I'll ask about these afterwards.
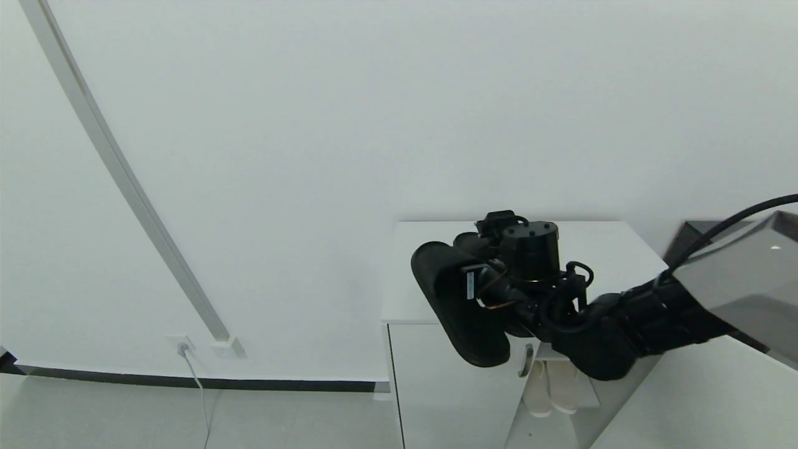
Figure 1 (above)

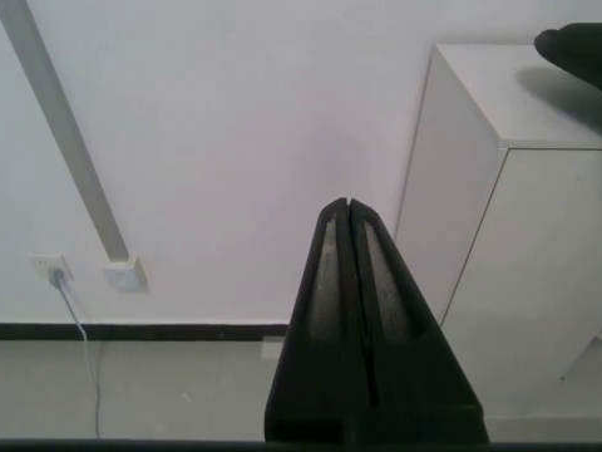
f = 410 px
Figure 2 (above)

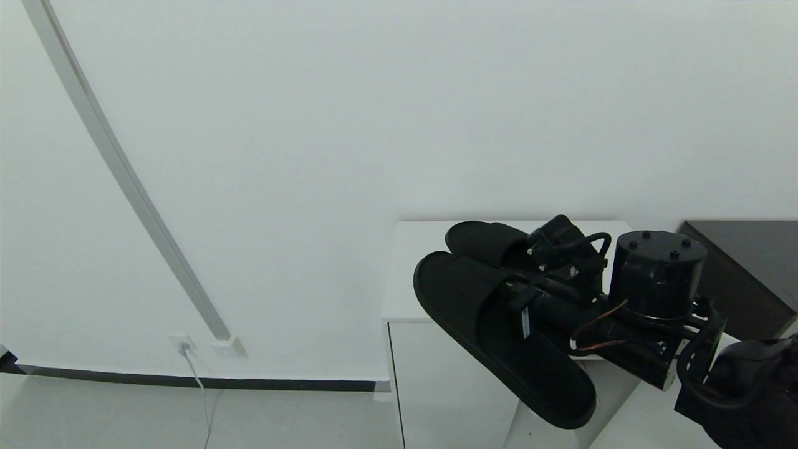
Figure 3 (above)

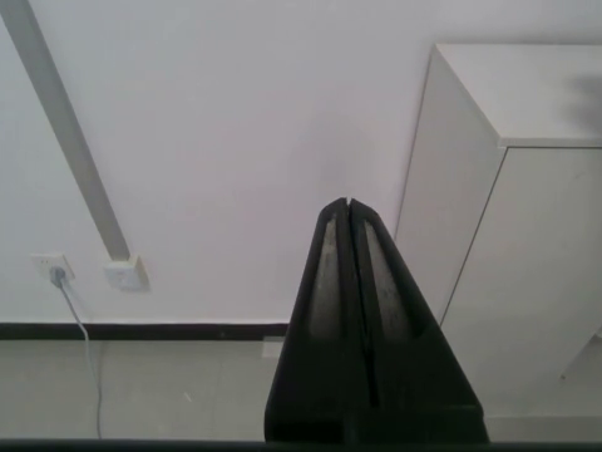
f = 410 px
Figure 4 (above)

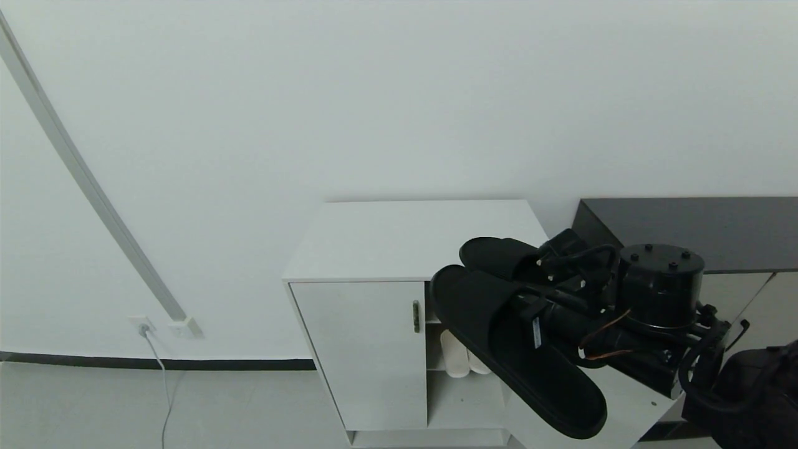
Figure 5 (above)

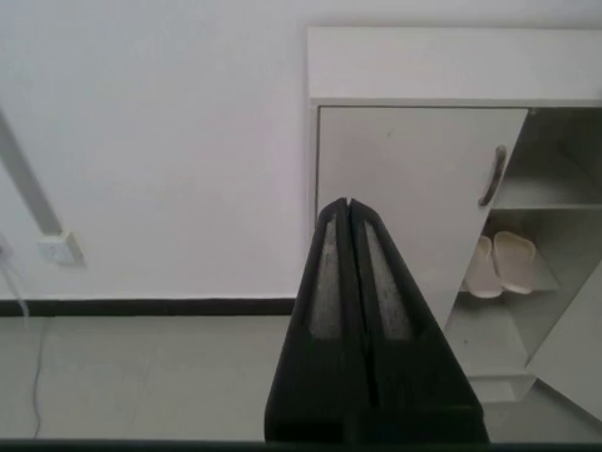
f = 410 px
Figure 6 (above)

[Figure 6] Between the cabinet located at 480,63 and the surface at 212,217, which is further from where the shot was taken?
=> The surface at 212,217.
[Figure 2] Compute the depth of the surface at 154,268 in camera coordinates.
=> 81.0 cm.
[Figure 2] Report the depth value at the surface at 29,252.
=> 79.0 cm.
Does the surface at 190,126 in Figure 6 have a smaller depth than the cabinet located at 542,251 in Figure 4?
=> Nope.
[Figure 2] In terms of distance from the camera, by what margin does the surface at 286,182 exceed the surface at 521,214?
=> 29.3 cm.
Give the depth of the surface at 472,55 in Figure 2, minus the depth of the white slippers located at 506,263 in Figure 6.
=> -24.3 cm.
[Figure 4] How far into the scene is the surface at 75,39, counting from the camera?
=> 52.9 cm.
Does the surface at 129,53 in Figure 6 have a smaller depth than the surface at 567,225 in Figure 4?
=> Nope.
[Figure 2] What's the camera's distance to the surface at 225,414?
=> 85.3 cm.
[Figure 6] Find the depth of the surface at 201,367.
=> 93.6 cm.
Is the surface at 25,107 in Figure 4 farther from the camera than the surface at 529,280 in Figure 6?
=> Nope.
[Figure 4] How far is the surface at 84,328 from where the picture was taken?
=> 94.3 cm.
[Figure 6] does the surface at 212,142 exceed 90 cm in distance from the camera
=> Nope.
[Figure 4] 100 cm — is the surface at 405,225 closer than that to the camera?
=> Yep.
